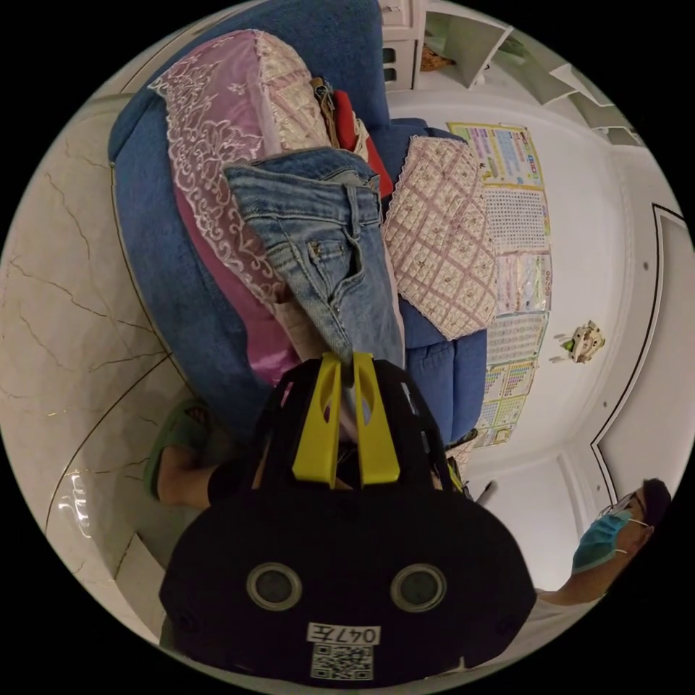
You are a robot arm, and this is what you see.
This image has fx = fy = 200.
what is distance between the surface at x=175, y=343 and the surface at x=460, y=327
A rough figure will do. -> 1267mm
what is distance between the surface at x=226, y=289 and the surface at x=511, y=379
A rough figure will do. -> 2445mm
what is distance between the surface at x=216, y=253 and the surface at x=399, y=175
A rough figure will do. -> 861mm
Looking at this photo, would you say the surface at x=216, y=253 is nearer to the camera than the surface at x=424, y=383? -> Yep
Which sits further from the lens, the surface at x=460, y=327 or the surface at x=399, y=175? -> The surface at x=460, y=327
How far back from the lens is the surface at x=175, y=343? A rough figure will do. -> 413mm
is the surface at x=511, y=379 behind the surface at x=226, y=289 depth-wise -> Yep
